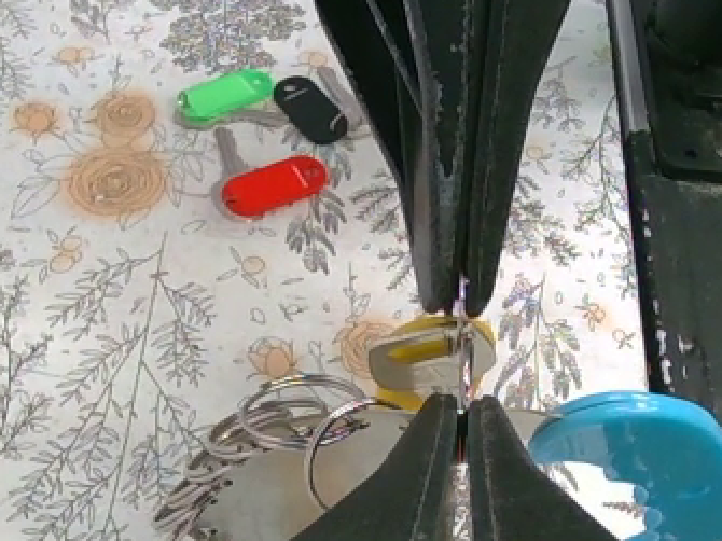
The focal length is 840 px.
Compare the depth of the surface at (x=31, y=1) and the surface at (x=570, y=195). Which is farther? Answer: the surface at (x=31, y=1)
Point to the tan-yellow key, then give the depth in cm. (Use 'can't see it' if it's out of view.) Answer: (x=414, y=356), 16.5 cm
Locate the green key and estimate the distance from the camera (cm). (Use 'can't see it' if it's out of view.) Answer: (x=227, y=98), 41.6 cm
